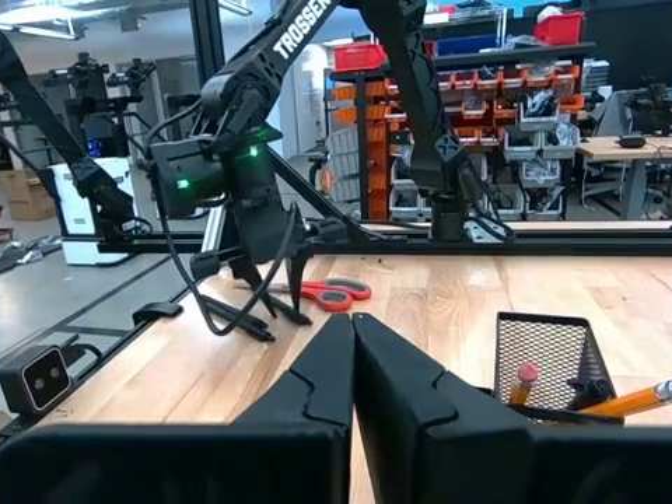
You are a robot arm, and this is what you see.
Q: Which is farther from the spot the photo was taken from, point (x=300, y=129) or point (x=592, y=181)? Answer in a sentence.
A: Of the two, point (x=300, y=129) and point (x=592, y=181), the farther is point (x=300, y=129).
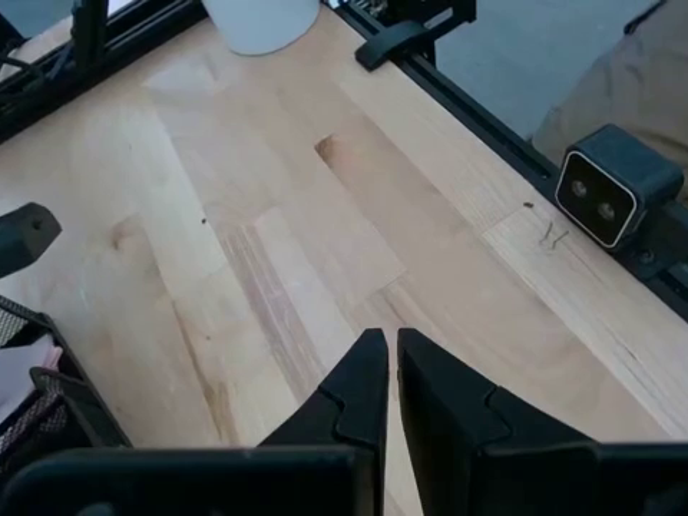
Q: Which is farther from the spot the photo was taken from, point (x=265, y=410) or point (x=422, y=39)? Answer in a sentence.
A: Of the two, point (x=265, y=410) and point (x=422, y=39), the farther is point (x=422, y=39).
